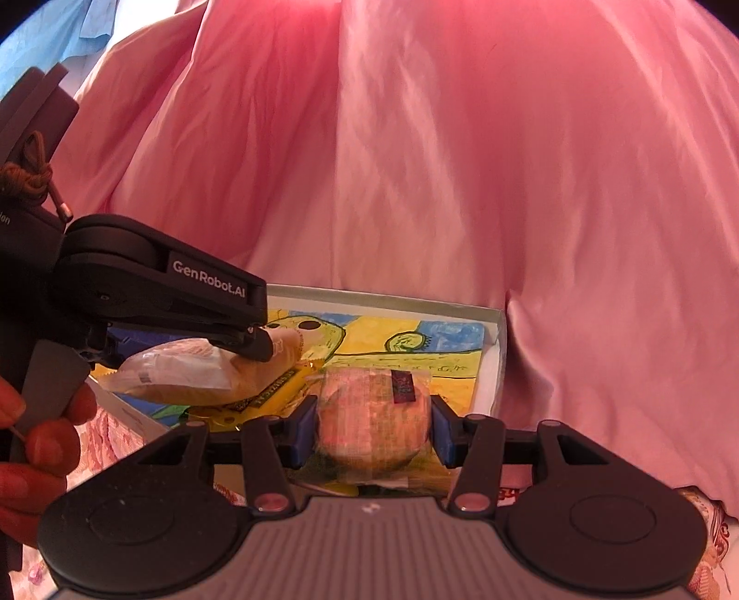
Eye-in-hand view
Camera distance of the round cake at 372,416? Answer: The depth is 0.116 metres.
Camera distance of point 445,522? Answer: The depth is 0.051 metres.
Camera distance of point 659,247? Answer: The depth is 0.249 metres.
